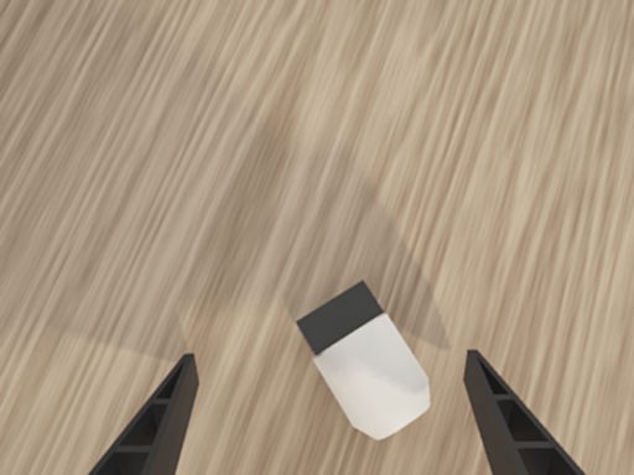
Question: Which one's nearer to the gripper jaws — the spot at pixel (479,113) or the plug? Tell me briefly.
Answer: The plug is closer.

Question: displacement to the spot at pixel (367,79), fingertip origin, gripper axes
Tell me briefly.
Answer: It needs 0.5 inches right, 2.5 inches up and 2.7 inches forward.

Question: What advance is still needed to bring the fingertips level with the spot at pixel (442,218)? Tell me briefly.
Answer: About 1.4 inches, forward only.

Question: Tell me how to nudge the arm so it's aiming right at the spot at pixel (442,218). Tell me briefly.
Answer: 1.4 inches right and 1.1 inches up to line up with the spot at pixel (442,218).

